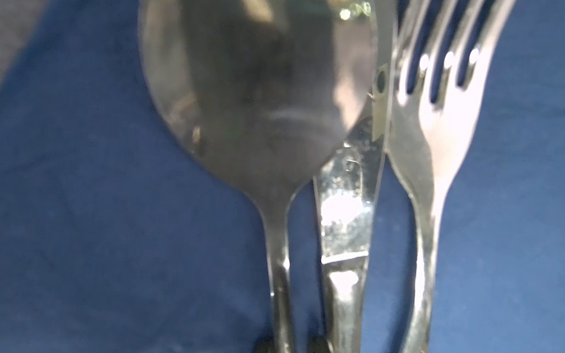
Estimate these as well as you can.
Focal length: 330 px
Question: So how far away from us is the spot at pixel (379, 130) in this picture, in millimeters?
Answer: 67 millimeters

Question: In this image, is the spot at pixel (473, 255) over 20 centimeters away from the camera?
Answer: no

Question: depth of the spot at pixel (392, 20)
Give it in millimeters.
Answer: 58 millimeters

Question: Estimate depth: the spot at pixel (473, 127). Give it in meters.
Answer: 0.074 meters

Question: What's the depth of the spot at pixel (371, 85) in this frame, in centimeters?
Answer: 6.1 centimeters

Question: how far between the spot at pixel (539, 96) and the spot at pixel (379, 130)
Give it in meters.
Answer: 0.041 meters

